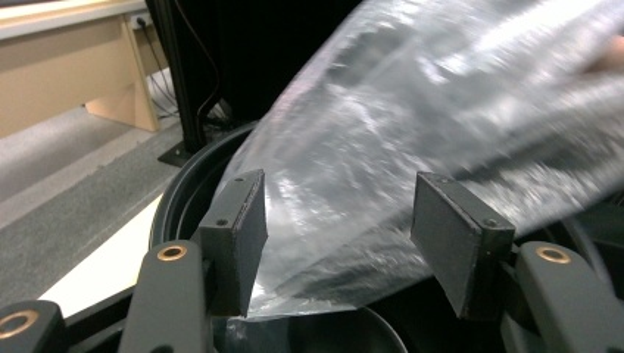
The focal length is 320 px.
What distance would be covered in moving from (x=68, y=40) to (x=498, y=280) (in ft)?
6.322

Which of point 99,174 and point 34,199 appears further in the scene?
point 99,174

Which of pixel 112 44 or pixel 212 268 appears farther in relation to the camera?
pixel 112 44

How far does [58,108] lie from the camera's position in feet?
4.960

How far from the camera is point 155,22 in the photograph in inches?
55.88

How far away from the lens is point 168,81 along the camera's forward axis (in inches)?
79.58

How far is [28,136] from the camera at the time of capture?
6.199 feet

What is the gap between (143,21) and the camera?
173.5cm

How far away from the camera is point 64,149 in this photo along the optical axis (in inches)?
70.83

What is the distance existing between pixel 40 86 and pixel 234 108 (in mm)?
864

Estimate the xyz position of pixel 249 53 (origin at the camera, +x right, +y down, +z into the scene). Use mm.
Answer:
(-296, -586, 1516)

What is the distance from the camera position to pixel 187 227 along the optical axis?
0.199 meters

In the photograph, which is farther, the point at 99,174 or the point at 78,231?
the point at 99,174

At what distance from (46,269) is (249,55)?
1.212 m

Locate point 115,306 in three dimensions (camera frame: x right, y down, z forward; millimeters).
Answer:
(-40, 27, 65)

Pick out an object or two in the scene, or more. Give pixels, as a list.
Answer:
- bag (412, 124)

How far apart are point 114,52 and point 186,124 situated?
21.43 inches

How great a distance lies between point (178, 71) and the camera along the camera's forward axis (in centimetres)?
149.8
